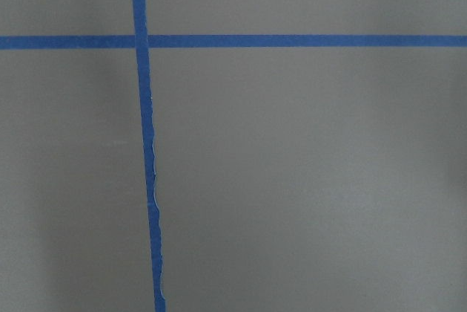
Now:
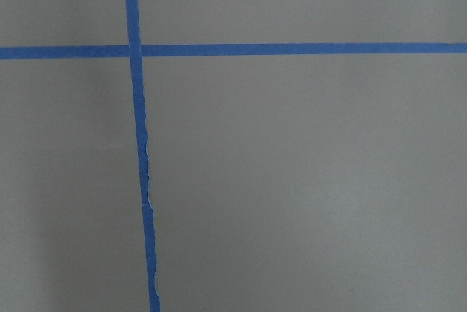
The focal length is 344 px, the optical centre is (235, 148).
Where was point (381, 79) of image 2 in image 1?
[402, 74]
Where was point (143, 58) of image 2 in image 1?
[150, 49]
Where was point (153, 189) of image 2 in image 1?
[159, 188]
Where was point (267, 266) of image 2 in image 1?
[277, 269]
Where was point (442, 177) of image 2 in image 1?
[463, 178]
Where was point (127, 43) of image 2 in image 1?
[133, 33]
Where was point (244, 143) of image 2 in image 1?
[255, 141]
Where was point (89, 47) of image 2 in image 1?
[92, 37]
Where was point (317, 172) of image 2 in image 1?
[332, 172]
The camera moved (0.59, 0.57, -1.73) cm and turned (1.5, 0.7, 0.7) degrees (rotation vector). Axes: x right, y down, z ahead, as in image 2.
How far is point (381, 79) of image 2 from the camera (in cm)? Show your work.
Same point in image 1: (402, 74)
Lens distortion: small
With the camera's turn undone = (402, 74) rotated by (-1.5, -0.7, -0.7) degrees = (395, 82)
Shift in x = 395 − 381 = 14 px
Pixels from centre = 395 − 235 = 160 px
Depth = (focal length × move right − pixels from centre × move ahead) / shift = (344 × 0.59 − 160 × (-1.73)) / 14 = (202.96 − (-276.8)) / 14 = 479.76 / 14 = 34.3 cm
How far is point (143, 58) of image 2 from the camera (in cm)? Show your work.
Same point in image 1: (150, 49)
Lens distortion: small
With the camera's turn undone = (150, 49) rotated by (-1.5, -0.7, -0.7) degrees = (145, 59)
Shift in x = 145 − 143 = 2 px, too small to triangulate
Depth ≈ 29.9 cm
